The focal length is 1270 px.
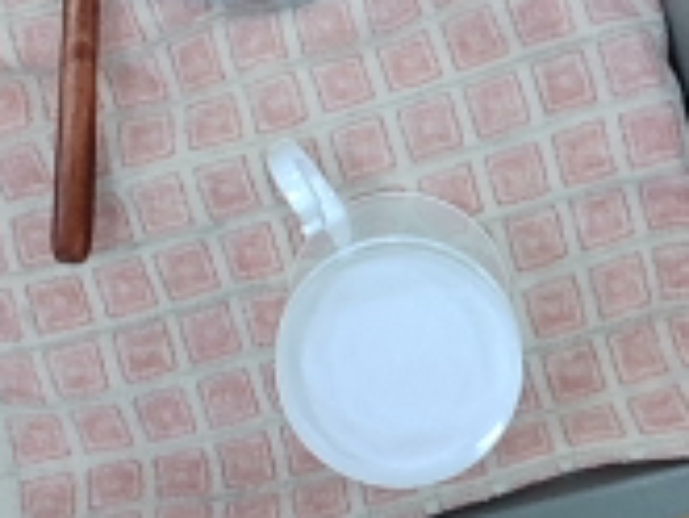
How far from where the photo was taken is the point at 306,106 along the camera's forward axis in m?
0.401

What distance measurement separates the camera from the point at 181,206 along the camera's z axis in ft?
1.341

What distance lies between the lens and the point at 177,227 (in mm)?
411

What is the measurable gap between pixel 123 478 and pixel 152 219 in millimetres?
88

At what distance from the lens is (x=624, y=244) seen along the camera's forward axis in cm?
40.3

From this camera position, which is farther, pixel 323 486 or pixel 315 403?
pixel 323 486

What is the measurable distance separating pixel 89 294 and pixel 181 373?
0.039 metres

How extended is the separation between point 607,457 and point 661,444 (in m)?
0.017

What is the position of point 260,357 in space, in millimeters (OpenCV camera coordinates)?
(-27, 32, 416)

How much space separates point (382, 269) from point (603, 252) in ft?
0.335

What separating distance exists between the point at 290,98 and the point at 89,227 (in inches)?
2.94

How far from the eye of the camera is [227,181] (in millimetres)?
404

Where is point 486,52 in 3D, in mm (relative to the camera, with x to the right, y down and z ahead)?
(45, -65, 400)

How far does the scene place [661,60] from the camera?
39.1 centimetres

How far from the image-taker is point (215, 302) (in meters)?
0.417

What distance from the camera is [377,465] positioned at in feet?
1.114

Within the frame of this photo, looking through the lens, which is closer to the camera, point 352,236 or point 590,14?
point 352,236

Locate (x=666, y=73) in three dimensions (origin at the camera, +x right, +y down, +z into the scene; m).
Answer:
(0.099, -0.057, 0.390)

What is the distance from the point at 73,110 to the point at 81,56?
17 mm

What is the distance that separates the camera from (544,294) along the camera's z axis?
40.8 centimetres
